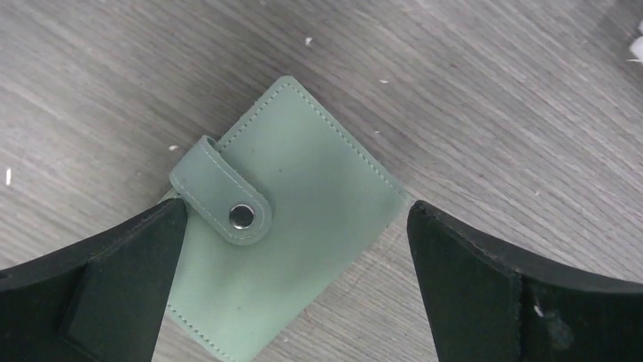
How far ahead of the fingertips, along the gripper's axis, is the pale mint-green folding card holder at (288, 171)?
around 1.2 centimeters

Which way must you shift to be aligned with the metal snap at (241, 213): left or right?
left

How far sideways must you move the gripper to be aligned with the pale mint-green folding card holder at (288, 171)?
left: 0.2 centimeters

